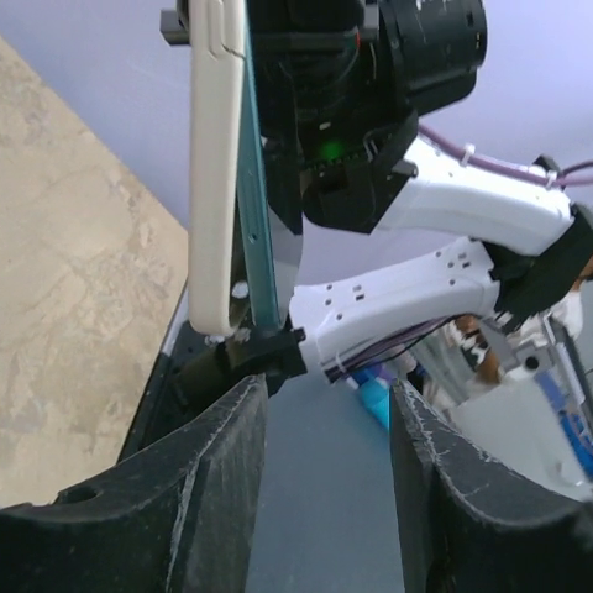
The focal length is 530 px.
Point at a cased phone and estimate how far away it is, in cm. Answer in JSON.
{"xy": [218, 161], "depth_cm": 13.1}
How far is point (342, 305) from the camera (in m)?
0.50
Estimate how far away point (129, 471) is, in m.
0.08
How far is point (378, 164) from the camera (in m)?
0.32
